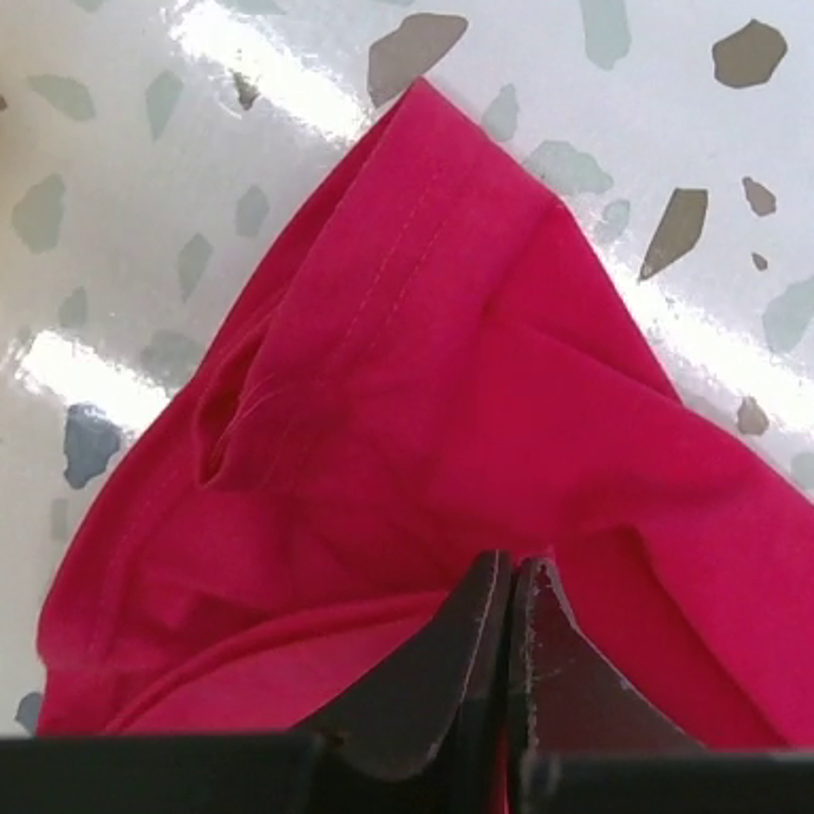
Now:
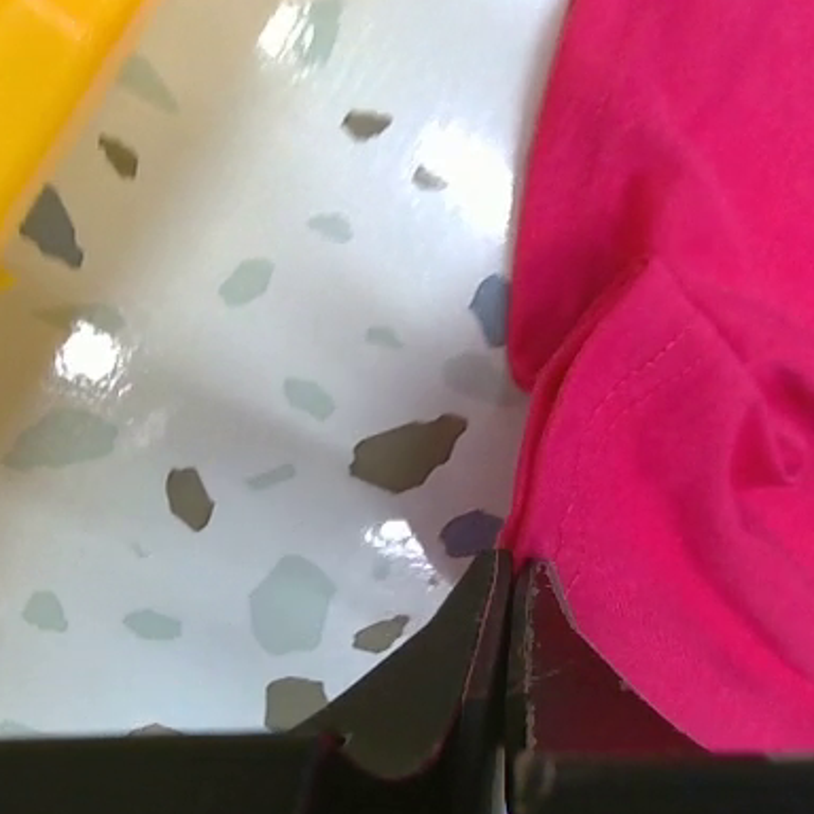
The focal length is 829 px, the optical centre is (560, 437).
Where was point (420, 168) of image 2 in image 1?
out of view
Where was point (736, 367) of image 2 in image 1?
hidden
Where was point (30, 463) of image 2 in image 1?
out of view
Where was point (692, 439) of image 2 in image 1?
out of view
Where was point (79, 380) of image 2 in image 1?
out of view
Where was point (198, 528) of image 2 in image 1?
out of view
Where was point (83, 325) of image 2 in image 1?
out of view
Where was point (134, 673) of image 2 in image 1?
out of view
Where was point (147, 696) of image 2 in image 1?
out of view
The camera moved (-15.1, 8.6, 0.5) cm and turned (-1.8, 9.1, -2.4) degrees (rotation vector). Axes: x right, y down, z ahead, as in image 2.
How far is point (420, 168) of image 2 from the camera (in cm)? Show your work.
In image 1: out of view, so can't triangulate
Estimated depth ≈ 16.6 cm
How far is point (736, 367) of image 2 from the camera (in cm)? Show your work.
In image 1: hidden, so can't triangulate
Estimated depth ≈ 18.7 cm
